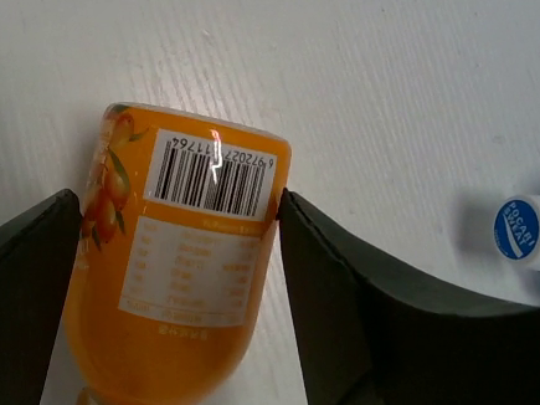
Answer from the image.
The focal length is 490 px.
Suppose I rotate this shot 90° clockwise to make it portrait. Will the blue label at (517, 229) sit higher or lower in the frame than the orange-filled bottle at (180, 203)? lower
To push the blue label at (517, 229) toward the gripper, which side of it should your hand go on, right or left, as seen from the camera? right
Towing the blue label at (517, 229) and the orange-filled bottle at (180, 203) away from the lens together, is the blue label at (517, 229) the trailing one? no
